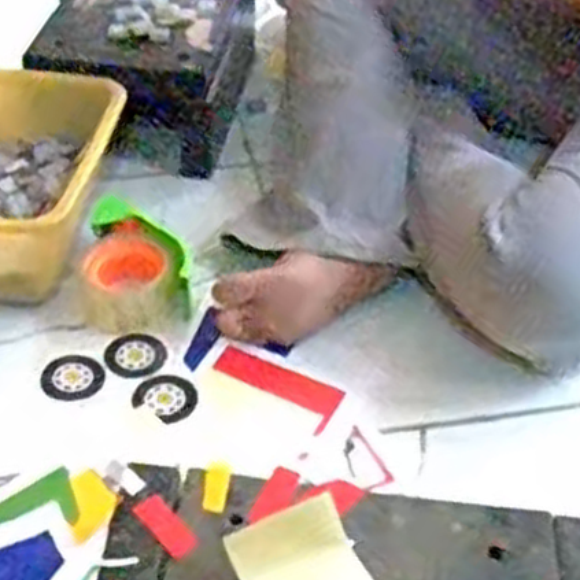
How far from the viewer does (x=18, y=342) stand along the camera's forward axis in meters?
0.96

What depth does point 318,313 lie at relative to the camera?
0.96 metres

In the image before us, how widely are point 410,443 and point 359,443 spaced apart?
42 mm

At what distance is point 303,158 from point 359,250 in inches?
5.28

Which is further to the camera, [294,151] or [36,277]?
[294,151]

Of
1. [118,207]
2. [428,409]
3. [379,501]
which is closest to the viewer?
[379,501]

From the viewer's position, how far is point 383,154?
3.415 ft

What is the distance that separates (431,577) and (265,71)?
850mm

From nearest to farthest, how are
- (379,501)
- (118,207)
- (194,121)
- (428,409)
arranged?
(379,501), (428,409), (118,207), (194,121)

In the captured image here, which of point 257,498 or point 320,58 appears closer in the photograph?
point 257,498

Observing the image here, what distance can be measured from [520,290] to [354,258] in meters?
0.15

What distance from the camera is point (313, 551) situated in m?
0.54

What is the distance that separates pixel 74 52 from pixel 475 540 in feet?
2.35

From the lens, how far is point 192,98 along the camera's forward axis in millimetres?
1091

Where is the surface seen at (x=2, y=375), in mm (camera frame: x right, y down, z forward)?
(-263, 78, 930)

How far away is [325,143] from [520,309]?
0.27 metres

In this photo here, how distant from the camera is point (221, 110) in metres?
1.11

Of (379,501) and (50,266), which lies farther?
(50,266)

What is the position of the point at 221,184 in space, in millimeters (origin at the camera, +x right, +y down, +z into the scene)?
(-75, -116, 1128)

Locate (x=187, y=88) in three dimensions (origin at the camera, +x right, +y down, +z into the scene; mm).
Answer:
(-109, -214, 1087)

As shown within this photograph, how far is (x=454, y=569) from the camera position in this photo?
56.5 cm

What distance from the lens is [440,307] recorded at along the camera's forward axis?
957mm

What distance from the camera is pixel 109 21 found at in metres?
1.10
